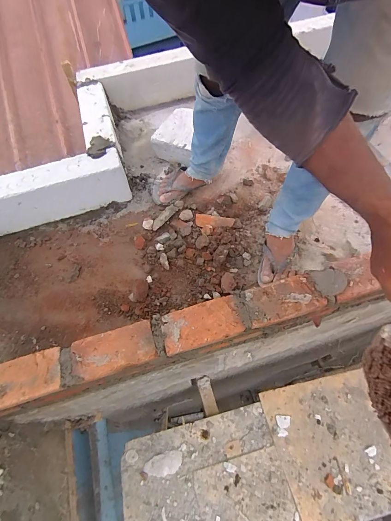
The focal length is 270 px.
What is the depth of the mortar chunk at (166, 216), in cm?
93.5
